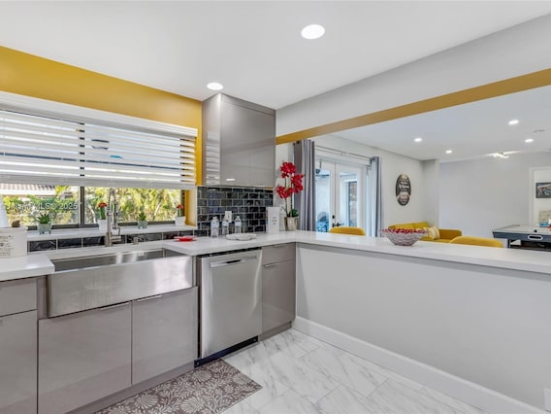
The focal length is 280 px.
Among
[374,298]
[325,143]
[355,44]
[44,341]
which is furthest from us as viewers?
[325,143]

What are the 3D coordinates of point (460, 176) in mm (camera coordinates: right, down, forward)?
(5051, -838, 7939)

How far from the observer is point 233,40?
1856mm

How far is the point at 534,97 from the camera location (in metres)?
3.25

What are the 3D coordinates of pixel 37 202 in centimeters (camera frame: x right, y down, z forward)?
(-188, -3, 214)

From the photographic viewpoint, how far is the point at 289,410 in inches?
68.8

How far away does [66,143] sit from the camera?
2110mm

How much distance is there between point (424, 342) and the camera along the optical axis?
2061 millimetres

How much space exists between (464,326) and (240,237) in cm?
183

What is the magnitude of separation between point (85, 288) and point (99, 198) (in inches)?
42.2

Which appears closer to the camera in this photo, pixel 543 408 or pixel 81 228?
pixel 543 408

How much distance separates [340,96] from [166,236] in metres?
2.13

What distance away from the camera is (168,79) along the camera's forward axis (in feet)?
7.86

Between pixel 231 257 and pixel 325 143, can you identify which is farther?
pixel 325 143

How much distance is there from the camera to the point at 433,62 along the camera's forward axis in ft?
6.98

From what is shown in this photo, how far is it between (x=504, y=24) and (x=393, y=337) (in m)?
2.22

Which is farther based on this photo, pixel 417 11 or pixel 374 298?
pixel 374 298

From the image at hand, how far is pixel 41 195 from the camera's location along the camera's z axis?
84.9 inches

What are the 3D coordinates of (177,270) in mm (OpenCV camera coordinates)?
(-727, 468, 2041)

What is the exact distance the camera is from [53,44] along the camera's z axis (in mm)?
1833

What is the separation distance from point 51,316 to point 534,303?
2701 mm

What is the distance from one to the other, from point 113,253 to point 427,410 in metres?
2.44

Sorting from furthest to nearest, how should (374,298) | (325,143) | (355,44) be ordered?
(325,143)
(374,298)
(355,44)
